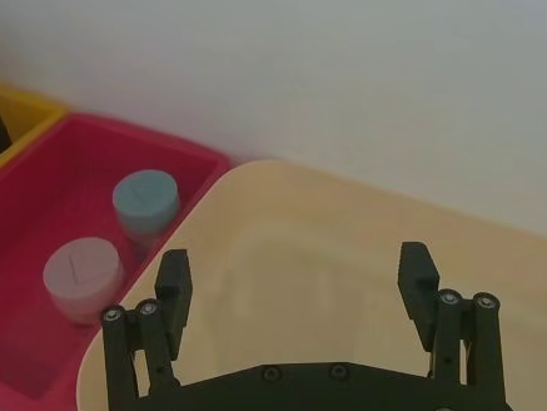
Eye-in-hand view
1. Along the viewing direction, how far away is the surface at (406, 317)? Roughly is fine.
0.40 m
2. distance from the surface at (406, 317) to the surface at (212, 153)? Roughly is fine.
0.21 m
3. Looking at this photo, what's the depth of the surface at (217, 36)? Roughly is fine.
0.36 m
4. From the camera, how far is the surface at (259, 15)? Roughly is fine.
0.34 m
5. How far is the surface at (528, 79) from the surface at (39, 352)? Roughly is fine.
0.39 m
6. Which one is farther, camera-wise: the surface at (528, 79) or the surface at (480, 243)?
The surface at (480, 243)
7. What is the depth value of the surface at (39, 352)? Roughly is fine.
0.38 m
